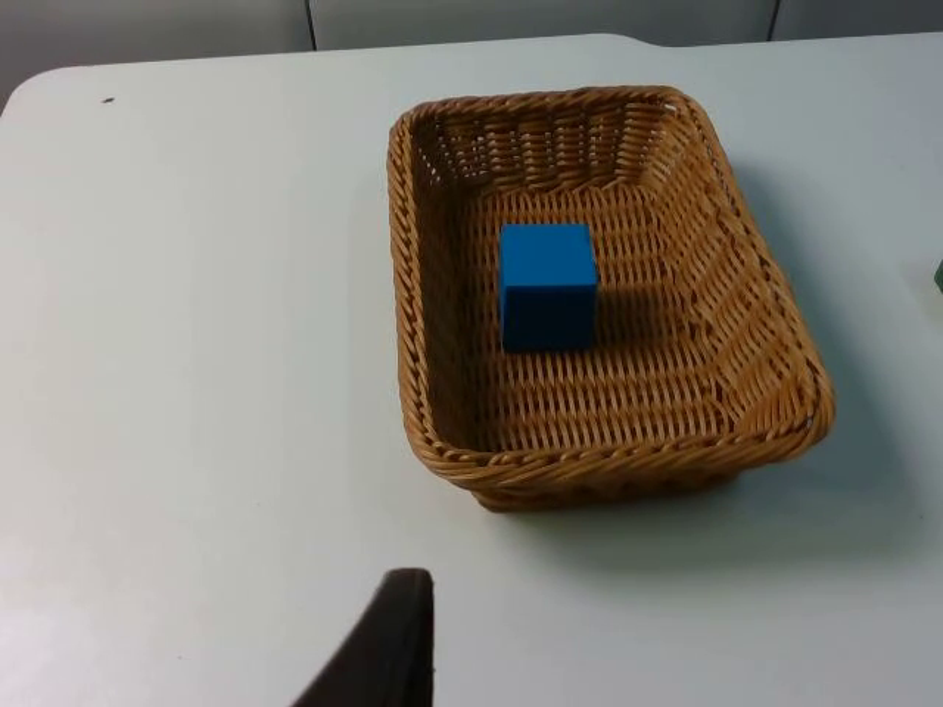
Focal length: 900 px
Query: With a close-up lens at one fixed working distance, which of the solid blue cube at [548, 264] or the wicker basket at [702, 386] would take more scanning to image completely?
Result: The wicker basket.
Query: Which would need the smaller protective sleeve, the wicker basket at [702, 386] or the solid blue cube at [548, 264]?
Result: The solid blue cube.
